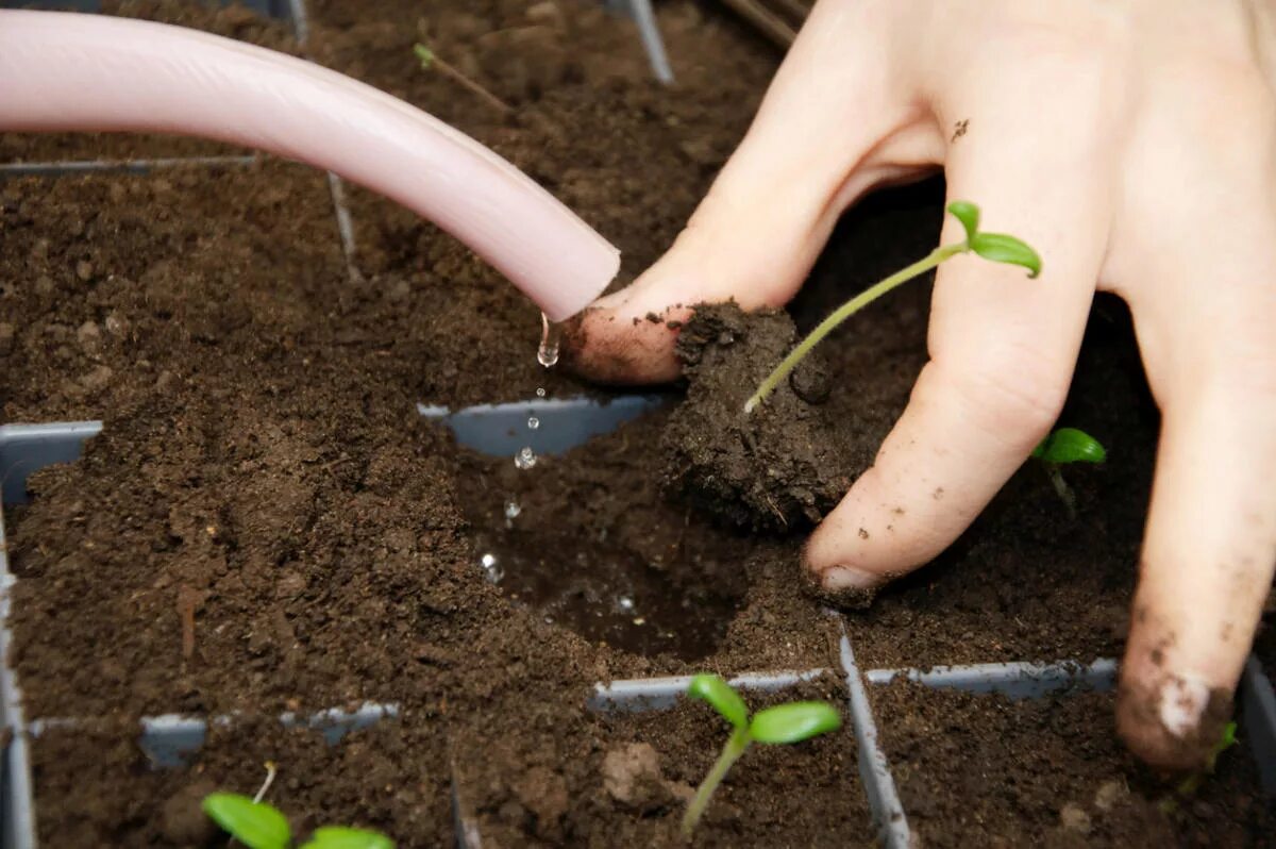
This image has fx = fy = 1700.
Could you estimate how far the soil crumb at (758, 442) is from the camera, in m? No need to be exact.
Approximately 0.23 m.
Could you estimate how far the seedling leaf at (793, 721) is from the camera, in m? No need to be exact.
Approximately 0.20 m.
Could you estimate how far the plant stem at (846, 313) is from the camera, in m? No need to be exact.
Approximately 0.22 m.
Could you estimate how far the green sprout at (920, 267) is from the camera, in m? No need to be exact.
Approximately 0.22 m.
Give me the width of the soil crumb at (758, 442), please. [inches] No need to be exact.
Probably around 1 in.
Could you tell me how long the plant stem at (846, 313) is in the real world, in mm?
close to 35 mm
